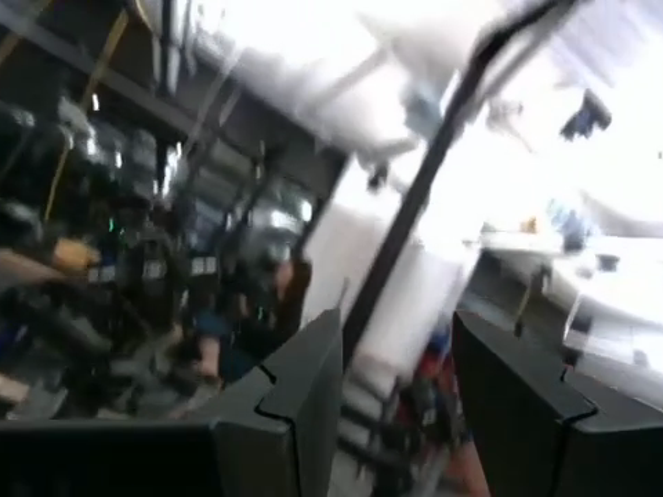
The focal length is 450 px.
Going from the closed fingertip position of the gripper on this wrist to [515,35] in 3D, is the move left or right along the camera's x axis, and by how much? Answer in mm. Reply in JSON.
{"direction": "right", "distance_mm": 366}

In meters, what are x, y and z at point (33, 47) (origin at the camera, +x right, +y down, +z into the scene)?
(-2.614, -1.769, 4.070)

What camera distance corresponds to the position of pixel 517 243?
12.600ft

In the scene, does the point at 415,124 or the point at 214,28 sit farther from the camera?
the point at 415,124

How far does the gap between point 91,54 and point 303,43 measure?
2.006m

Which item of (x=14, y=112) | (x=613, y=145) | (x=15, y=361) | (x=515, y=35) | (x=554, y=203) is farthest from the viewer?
(x=14, y=112)

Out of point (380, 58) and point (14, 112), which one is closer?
point (380, 58)

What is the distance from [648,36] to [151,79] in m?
4.030

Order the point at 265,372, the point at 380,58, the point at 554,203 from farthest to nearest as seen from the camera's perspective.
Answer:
the point at 554,203 → the point at 380,58 → the point at 265,372

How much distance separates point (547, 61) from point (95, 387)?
299.8 centimetres

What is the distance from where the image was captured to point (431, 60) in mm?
3303

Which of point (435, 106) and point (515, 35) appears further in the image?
point (435, 106)

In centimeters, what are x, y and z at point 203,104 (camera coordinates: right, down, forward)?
(-131.1, -148.7, 469.2)

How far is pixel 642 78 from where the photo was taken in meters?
2.452

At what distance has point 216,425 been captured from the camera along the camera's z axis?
36 millimetres

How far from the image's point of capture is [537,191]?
12.449 feet

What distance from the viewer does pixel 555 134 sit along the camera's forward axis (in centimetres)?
327.8

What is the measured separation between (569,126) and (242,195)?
3242 millimetres

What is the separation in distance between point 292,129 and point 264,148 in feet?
1.418

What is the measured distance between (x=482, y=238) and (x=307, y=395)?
171.15 inches

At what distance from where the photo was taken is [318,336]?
3.55 inches

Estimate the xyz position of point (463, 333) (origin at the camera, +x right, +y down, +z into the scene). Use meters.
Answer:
(0.028, 0.018, 0.094)

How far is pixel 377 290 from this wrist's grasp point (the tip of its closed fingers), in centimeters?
76.8

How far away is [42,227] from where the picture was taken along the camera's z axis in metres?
4.092

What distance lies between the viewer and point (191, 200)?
458.9 cm

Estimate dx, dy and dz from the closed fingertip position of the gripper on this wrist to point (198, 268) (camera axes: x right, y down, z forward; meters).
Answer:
(-0.224, 0.011, 0.602)

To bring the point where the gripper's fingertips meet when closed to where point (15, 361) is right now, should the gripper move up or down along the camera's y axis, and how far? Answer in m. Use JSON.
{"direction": "down", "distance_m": 0.578}
